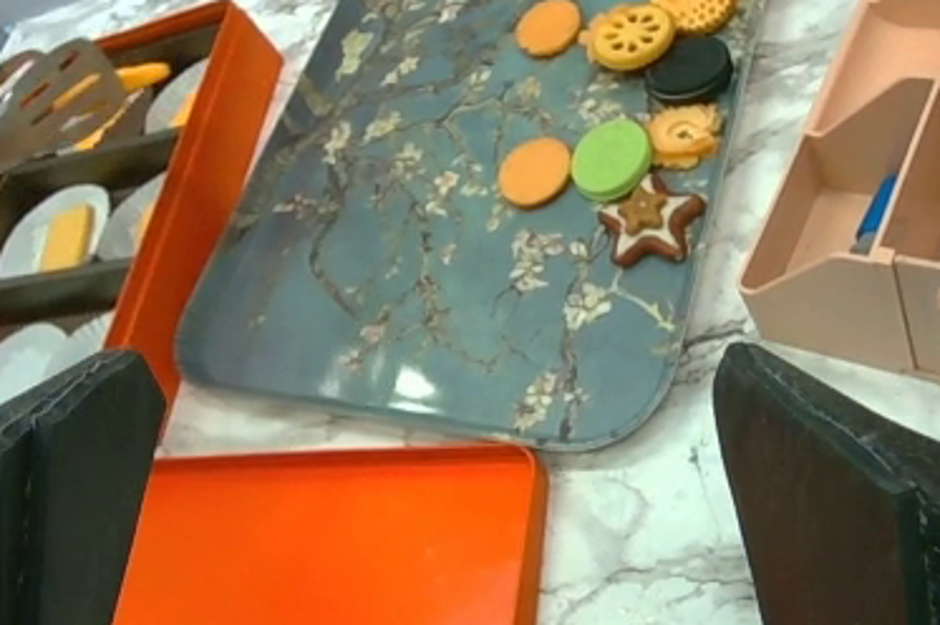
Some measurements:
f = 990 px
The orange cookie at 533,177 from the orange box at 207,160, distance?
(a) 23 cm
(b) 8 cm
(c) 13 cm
(a)

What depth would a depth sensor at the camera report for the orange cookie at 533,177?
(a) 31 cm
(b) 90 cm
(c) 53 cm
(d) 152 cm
(c)

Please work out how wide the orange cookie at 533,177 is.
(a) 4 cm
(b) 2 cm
(a)

